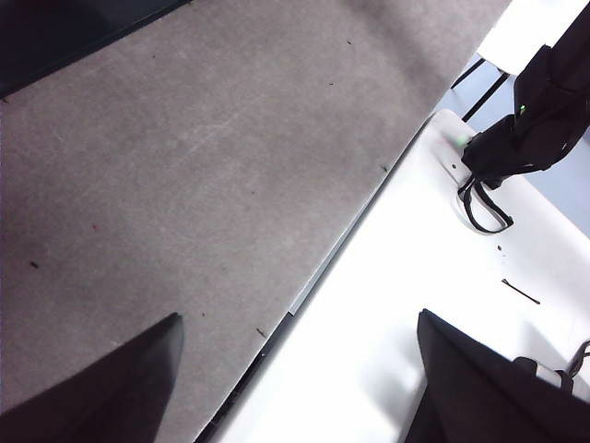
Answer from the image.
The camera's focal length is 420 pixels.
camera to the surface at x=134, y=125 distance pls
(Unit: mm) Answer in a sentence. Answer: From where the picture was taken, the surface at x=134, y=125 is about 331mm away.
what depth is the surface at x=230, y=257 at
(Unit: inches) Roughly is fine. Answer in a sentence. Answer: The distance from the camera to the surface at x=230, y=257 is 13in.
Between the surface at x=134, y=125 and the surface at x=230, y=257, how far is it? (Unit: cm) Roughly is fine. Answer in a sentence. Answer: A string stretched from the surface at x=230, y=257 to the surface at x=134, y=125 would measure 13cm.
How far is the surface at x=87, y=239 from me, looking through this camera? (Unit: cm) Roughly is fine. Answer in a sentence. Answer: The surface at x=87, y=239 is at a depth of 29cm.
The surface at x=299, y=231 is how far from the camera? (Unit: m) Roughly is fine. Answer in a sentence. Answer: The range from the camera to the surface at x=299, y=231 is 0.36m.
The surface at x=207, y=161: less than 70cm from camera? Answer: Yes.
